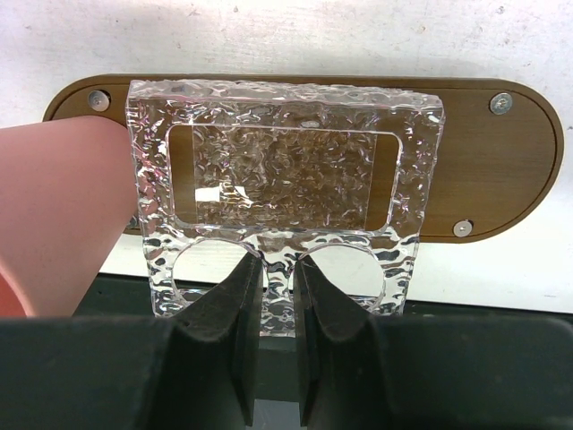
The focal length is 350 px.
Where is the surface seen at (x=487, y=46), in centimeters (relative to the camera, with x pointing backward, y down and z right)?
(-20.1, -9.7, 11.7)

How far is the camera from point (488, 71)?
0.678ft

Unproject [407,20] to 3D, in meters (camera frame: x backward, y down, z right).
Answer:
(-0.197, -0.109, 0.069)

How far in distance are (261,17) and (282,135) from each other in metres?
0.12

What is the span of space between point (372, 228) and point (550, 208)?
0.19m

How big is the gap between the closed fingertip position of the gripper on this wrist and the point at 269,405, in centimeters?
26.9

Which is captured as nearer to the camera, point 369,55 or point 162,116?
point 162,116

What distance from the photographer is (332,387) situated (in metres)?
0.06

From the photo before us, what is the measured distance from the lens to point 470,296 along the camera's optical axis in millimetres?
282

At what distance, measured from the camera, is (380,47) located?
8.02 inches

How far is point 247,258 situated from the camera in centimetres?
13.0

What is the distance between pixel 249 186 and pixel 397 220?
0.05 meters

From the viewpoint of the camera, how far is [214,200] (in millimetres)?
124

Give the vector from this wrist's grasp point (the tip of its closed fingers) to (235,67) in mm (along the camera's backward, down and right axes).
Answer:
(-63, -107, -27)

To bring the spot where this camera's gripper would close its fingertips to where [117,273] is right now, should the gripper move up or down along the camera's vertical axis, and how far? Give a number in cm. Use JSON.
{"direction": "down", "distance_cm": 3.0}

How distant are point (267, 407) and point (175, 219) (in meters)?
0.30

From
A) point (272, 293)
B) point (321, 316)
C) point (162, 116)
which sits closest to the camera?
point (321, 316)

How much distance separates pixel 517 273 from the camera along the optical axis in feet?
0.89

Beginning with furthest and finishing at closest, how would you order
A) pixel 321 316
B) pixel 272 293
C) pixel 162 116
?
pixel 272 293 > pixel 162 116 > pixel 321 316

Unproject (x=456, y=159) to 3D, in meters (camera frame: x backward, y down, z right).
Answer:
(-0.204, -0.031, 0.100)

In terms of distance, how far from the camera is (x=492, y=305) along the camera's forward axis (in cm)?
28.6

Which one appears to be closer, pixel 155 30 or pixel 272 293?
pixel 272 293

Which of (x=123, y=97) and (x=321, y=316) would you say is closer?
(x=321, y=316)

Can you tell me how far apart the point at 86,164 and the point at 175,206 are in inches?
2.15

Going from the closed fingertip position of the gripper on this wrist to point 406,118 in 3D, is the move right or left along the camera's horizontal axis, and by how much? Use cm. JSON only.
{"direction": "right", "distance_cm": 4.1}

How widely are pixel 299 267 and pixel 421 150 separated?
0.06 meters

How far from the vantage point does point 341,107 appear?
10.8 centimetres
